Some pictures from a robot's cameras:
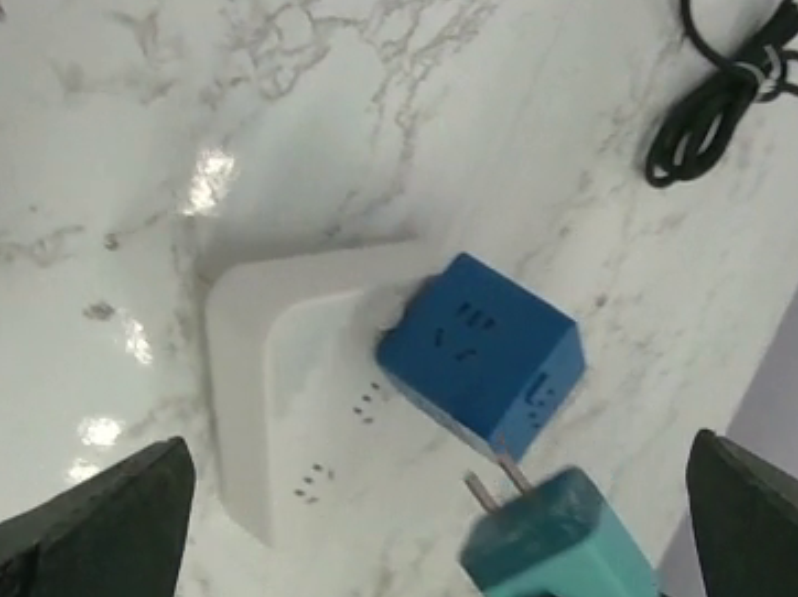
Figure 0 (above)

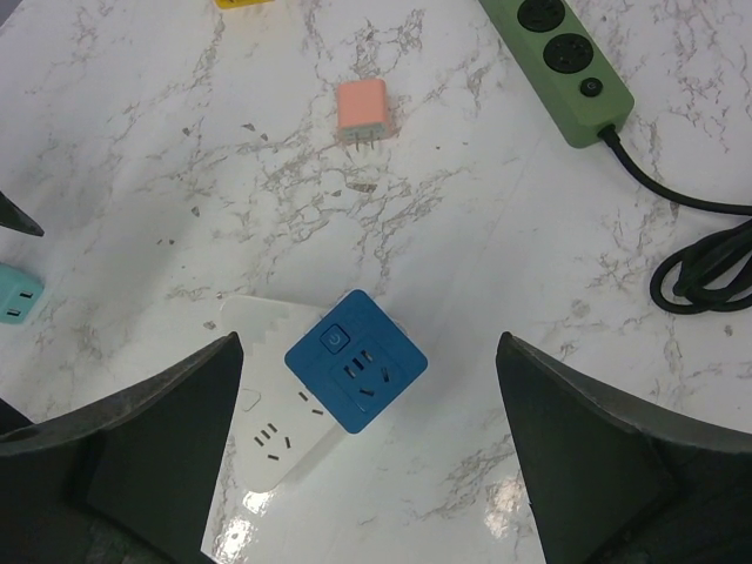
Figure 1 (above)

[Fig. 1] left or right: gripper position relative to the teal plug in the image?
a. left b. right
b
